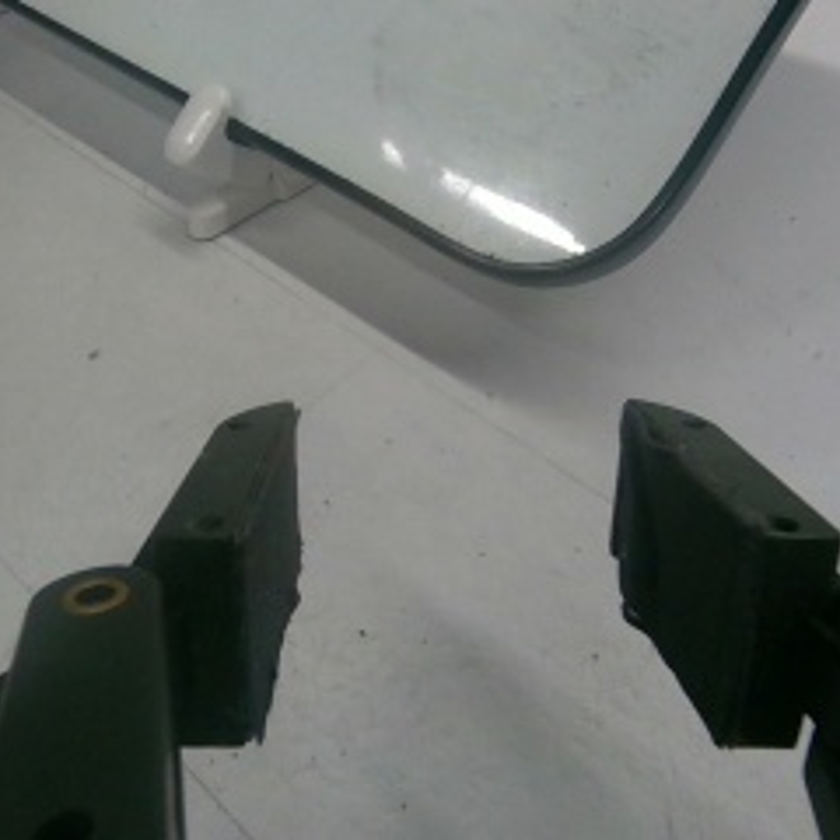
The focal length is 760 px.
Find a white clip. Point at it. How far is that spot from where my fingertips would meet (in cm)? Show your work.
Where the fingertips would meet: at (450, 463), depth ≈ 11.2 cm
White clip: at (260, 183), depth ≈ 21.1 cm
Forward = object depth − fingertip depth = 21.1 − 11.2 = 9.9 cm
Right of the fingertips ≈ -4.5 cm
Down from the fingertips ≈ -7.2 cm
Straight-line distance = √(forward² + right² + down²) = √(9.9² + (-4.5)² + (-7.2)²) = 13.0 cm
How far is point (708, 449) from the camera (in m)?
0.09
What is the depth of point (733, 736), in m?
0.07
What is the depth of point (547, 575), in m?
0.15
